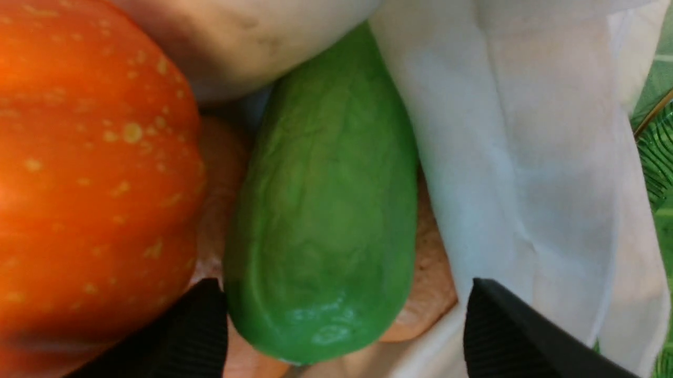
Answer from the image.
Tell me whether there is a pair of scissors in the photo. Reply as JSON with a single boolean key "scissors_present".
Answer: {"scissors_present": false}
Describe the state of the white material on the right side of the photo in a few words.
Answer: Creased and loosely folded
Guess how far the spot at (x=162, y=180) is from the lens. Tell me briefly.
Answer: Around 3.2 inches.
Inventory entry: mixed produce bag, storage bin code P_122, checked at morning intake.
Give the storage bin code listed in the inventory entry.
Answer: P_122
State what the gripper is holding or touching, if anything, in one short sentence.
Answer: The gripper isn't clearly holding anything; its dark fingertips are around the lower end of a green vegetable.
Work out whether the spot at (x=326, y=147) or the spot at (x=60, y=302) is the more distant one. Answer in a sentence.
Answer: The spot at (x=326, y=147), it's more distant.
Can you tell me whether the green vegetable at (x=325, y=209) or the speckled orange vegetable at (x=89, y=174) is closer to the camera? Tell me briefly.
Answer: The speckled orange vegetable, I think.
